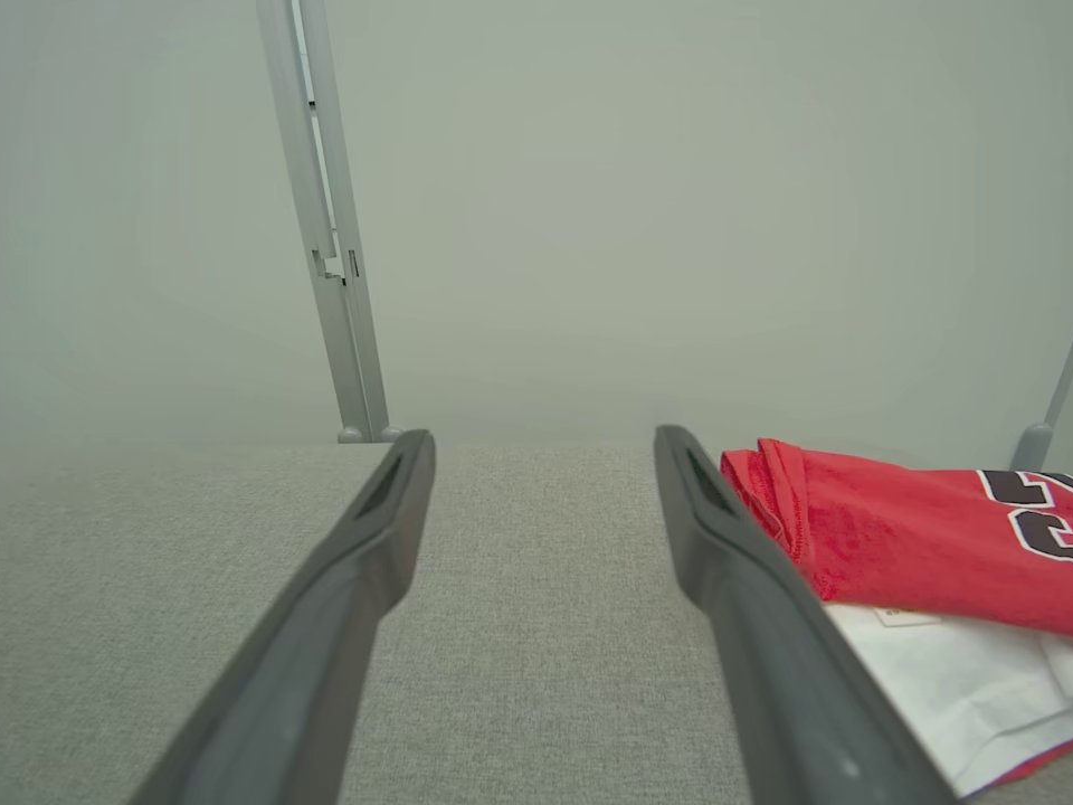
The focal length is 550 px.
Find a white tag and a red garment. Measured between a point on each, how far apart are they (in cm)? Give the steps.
White tag: pixel (894, 616), depth ≈ 25.0 cm
Red garment: pixel (1013, 549), depth ≈ 24.8 cm
Gap in the image plane ≈ 6.3 cm
Depth gap = 25.0 - 24.8 = 0.2 cm
Straight-line distance = √(gap in the image plane² + depth gap²) = √(6.3² + 0.2²) = 6.3 cm
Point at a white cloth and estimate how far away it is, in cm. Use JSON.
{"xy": [998, 689], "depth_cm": 22.9}
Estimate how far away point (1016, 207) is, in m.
0.653
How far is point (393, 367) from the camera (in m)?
0.802
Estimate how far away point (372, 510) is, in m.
0.088
